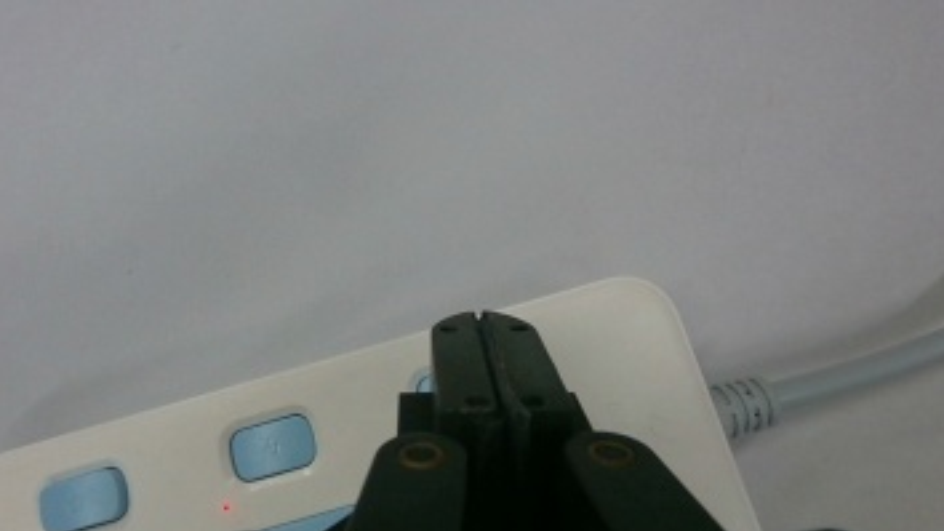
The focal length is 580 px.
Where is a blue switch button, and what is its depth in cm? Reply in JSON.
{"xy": [84, 500], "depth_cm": 12.3}
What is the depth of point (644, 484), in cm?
6.6
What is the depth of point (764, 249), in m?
0.16
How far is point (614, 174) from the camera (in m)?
0.17
